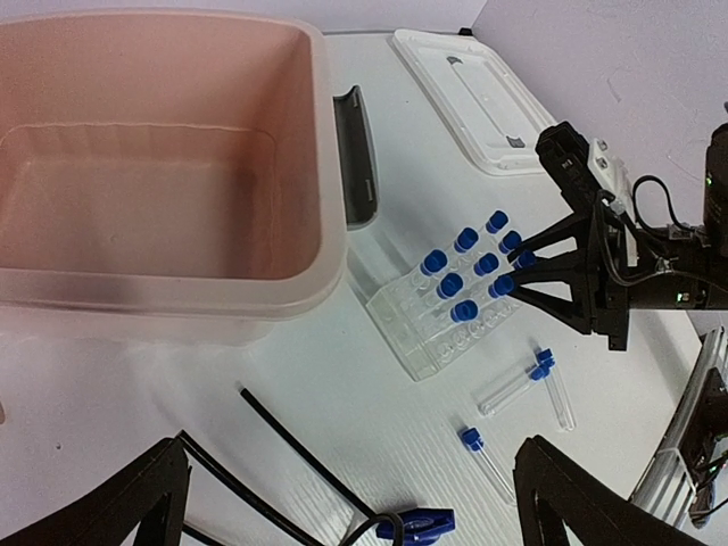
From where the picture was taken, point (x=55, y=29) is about 18 cm away.
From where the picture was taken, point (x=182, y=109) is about 27 cm away.
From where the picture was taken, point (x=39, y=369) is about 21 cm away.
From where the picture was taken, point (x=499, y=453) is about 28 cm away.
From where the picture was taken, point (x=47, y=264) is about 24 cm away.
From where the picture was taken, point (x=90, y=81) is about 23 cm away.
